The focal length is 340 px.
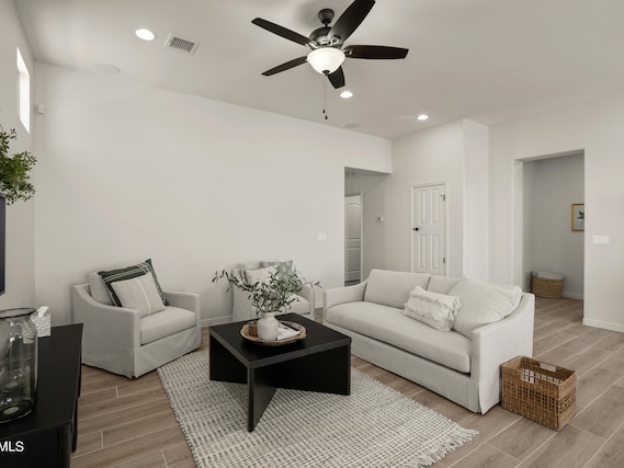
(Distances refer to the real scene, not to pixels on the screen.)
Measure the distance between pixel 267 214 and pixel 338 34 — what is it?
2.78 m

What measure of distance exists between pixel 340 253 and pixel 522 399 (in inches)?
141

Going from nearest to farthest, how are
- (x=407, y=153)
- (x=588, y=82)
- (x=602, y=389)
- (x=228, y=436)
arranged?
(x=228, y=436)
(x=602, y=389)
(x=588, y=82)
(x=407, y=153)

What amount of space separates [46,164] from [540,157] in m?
6.36

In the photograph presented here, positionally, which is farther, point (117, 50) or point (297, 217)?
point (297, 217)

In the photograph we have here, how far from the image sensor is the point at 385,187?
6.53 metres

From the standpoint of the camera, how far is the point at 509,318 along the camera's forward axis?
2.64 meters

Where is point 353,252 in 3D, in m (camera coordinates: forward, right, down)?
(7.90, 0.94, 0.43)

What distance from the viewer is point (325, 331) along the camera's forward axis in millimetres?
2706

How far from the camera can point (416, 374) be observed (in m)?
2.76

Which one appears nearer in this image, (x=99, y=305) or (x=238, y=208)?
(x=99, y=305)

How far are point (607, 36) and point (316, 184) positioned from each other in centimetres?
352

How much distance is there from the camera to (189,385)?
268 cm

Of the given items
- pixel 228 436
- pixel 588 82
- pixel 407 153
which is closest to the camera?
pixel 228 436

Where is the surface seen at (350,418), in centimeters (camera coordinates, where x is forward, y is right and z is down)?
(228, 25, 122)

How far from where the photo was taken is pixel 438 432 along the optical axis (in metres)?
2.14

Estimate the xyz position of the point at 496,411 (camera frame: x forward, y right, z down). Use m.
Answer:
(2.40, 1.26, 1.22)

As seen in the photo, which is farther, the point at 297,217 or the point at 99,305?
the point at 297,217

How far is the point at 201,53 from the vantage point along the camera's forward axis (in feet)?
10.6

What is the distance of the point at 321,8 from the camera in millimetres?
2583

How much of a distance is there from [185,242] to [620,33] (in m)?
4.73

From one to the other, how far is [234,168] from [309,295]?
6.47ft

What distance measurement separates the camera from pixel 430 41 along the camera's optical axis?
3.09 m
